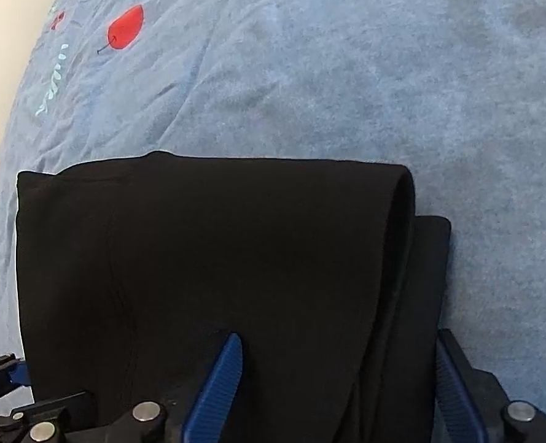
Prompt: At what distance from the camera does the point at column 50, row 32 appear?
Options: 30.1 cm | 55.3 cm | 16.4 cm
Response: 55.3 cm

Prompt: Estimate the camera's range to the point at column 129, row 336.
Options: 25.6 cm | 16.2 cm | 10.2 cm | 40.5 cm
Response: 16.2 cm

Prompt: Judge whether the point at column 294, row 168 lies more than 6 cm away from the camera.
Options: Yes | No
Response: Yes

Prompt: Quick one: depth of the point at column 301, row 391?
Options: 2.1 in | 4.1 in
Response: 4.1 in

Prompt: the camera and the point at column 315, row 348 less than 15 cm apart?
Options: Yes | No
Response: Yes

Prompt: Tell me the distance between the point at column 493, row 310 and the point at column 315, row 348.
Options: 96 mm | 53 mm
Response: 53 mm

